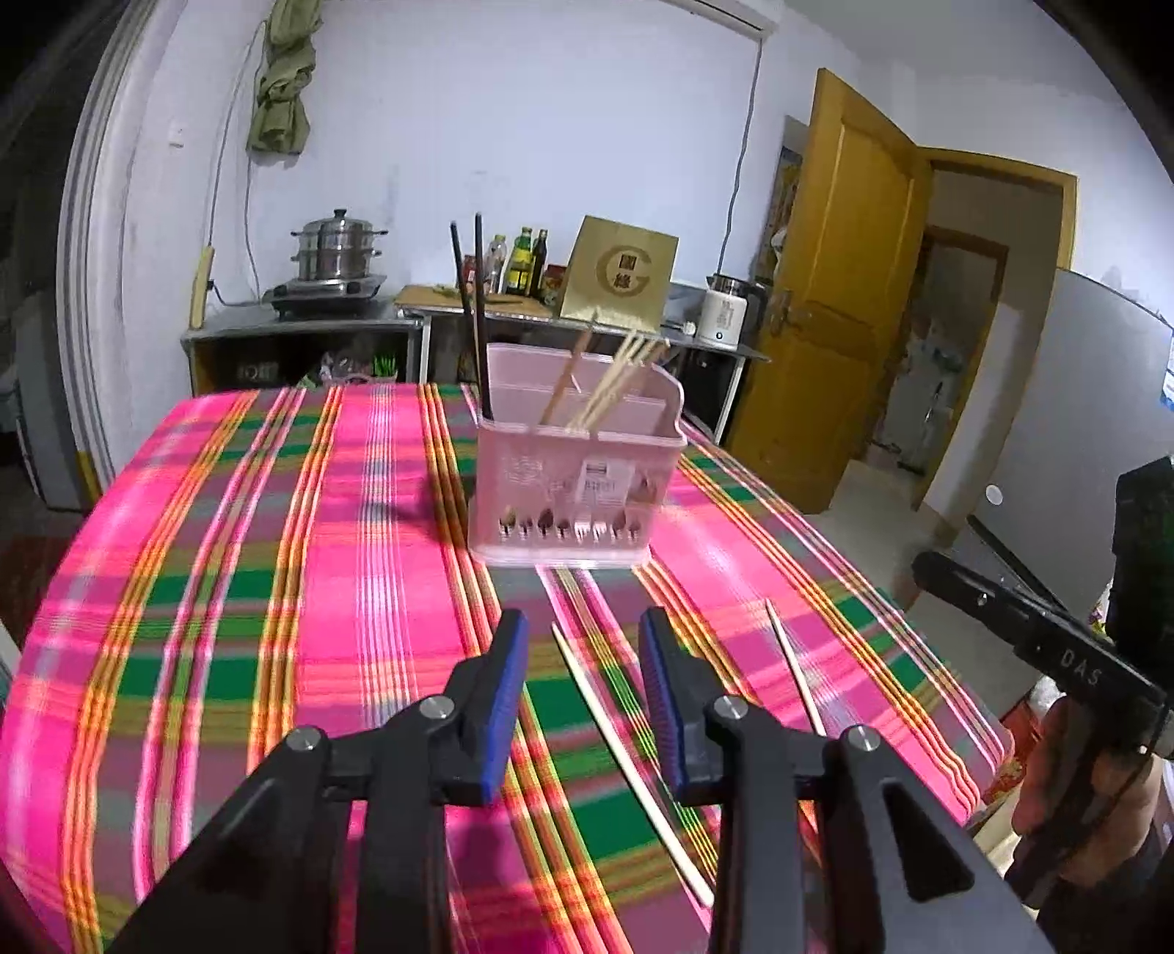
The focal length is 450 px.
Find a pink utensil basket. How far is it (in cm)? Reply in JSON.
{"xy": [560, 494], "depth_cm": 31.2}
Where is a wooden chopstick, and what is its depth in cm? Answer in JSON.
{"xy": [687, 869], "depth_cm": 16.1}
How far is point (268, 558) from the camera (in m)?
0.275
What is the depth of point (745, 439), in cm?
164.3
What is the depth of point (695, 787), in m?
0.062
